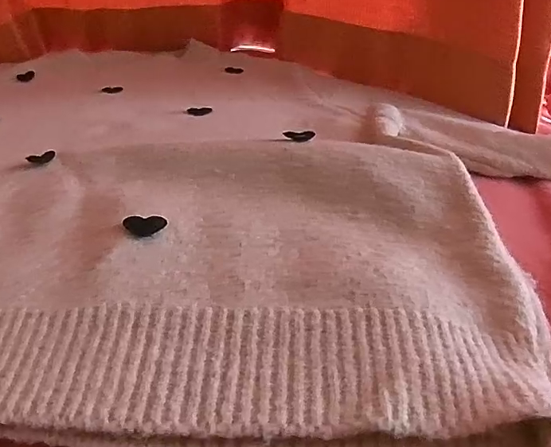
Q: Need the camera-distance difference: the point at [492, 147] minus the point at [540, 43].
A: -10.4 centimeters.
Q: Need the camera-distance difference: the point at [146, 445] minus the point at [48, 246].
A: -8.3 centimeters.
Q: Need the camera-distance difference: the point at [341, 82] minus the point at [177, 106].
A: 12.8 centimeters.
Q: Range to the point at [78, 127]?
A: 34.8 centimeters.
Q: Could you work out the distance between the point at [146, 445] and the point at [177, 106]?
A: 30.9 centimeters.
